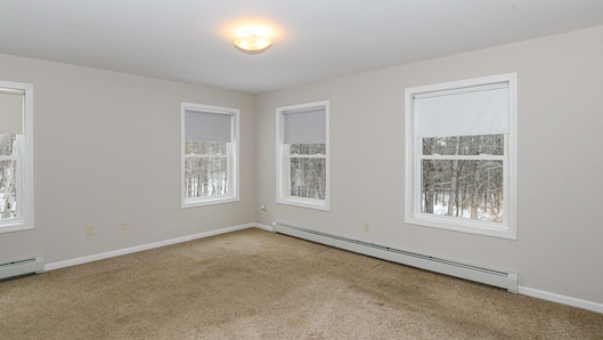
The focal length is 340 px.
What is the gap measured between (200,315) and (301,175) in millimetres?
3087

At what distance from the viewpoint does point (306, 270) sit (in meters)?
3.82

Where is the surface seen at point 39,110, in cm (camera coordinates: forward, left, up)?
(359, 294, 67)

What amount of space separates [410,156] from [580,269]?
5.93 ft

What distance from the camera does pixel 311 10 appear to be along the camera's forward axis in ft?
8.22

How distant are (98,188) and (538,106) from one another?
15.9 feet

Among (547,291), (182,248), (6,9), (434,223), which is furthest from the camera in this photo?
(182,248)

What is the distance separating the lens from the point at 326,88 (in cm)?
486

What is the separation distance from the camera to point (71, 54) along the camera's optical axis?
134 inches

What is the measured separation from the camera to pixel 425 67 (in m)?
3.90

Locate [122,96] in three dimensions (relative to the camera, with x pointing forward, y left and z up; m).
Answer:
(4.24, 2.34, 0.96)

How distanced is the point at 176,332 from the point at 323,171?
321 cm

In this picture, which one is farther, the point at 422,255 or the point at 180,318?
the point at 422,255

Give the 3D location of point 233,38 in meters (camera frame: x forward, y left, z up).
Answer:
(3.03, 0.63, 1.21)

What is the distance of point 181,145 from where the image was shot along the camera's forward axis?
4.89 m

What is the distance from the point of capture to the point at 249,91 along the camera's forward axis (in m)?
5.64

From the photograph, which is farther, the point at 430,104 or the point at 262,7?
the point at 430,104

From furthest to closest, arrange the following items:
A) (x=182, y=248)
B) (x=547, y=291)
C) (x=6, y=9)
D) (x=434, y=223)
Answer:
1. (x=182, y=248)
2. (x=434, y=223)
3. (x=547, y=291)
4. (x=6, y=9)

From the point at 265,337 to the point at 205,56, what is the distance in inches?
110

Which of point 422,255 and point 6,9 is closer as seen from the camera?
point 6,9

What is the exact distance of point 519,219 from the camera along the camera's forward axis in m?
3.33

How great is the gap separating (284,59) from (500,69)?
2185 mm

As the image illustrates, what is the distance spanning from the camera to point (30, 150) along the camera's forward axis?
3.53 m
